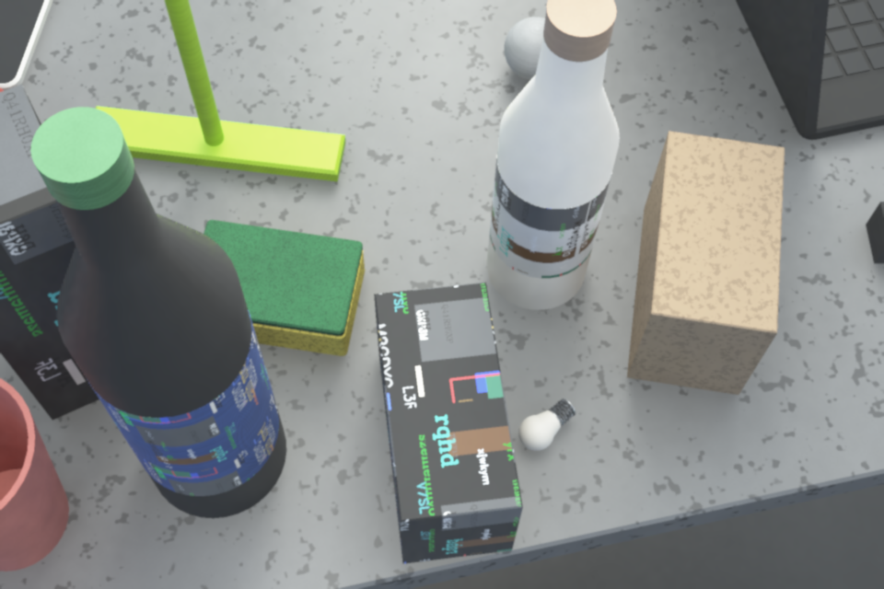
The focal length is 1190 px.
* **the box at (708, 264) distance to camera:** 62.1 cm
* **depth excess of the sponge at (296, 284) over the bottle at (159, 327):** 20.9 cm
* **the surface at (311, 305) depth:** 66.3 cm
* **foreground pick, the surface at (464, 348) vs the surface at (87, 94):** the surface at (464, 348)
